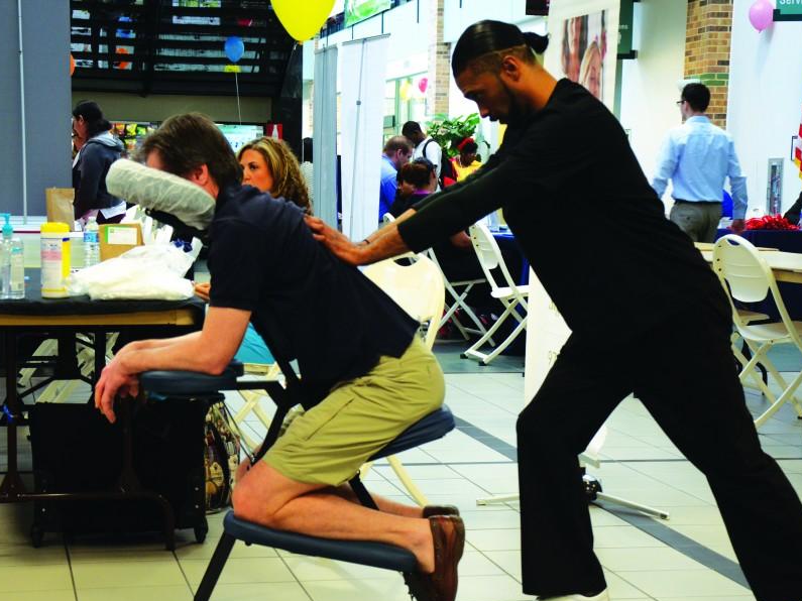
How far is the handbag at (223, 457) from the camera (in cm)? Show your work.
Opposite edges: (223, 399), (223, 510)
Real span ≈ 38.7 cm
Span in the image = 510 - 399 = 111 px
Focal length ≈ 1210 px
Distance from the camera = focal length · real span / span in the image = 1210 · 38.7 / 111 = 421.9 cm
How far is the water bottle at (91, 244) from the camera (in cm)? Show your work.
Opposite edges: (89, 217), (92, 265)
Real span ≈ 18.0 cm
Span in the image = √((92 - 89)² + (265 - 217)²) = 48 px
Distance from the camera = focal length · real span / span in the image = 1210 · 18.0 / 48 = 453.8 cm
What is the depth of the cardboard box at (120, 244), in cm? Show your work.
Opposite edges: (98, 242), (143, 242)
Real span ≈ 16.7 cm
Span in the image = 143 - 98 = 45 px
Distance from the camera = focal length · real span / span in the image = 1210 · 16.7 / 45 = 449.0 cm
